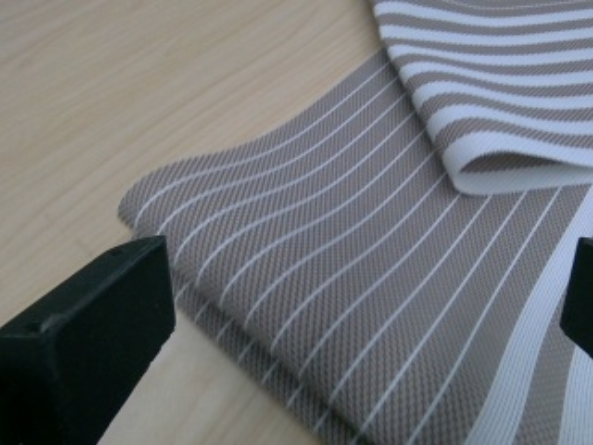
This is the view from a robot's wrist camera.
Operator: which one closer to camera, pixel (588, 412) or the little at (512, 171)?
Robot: pixel (588, 412)
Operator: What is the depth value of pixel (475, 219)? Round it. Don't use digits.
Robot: nineteen centimetres
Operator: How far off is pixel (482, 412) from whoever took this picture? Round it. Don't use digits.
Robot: twelve centimetres
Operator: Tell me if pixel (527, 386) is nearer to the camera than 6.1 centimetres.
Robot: no
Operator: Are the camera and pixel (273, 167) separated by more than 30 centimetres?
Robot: no
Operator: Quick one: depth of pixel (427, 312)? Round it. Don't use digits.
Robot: fifteen centimetres
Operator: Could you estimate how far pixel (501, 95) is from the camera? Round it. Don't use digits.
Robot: twenty-four centimetres
